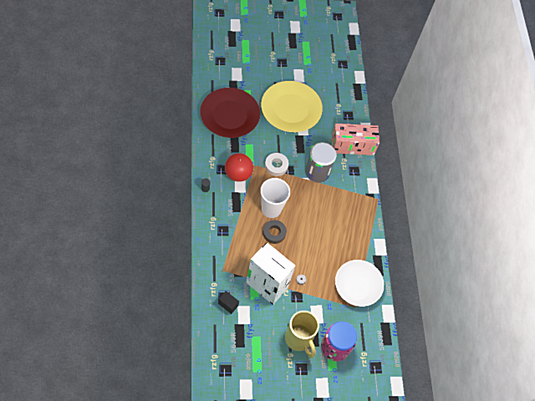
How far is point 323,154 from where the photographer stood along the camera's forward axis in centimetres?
205.9

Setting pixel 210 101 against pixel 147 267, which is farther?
pixel 147 267

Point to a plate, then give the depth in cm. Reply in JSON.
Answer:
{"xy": [230, 112], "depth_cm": 221.9}

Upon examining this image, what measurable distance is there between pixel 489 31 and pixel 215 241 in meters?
0.96

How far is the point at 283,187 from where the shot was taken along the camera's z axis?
2.02m

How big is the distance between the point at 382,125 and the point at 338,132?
0.89 metres

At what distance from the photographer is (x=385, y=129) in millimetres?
2975

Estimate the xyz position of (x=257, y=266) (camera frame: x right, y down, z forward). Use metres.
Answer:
(-0.024, 0.165, 1.839)

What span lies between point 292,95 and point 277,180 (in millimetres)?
374

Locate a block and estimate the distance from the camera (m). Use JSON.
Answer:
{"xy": [228, 302], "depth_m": 1.914}

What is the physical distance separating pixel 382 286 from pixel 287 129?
55.4 centimetres

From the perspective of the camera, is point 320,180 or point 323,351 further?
point 320,180

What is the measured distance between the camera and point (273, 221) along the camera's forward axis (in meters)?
2.05

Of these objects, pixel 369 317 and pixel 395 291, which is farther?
pixel 395 291

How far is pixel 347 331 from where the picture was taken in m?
1.84

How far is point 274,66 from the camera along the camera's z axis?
231.8 centimetres

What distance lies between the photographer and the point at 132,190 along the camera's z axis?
2.74 meters

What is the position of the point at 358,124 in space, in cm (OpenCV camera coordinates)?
(26.5, -22.1, 216.2)

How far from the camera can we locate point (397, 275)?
105.94 inches
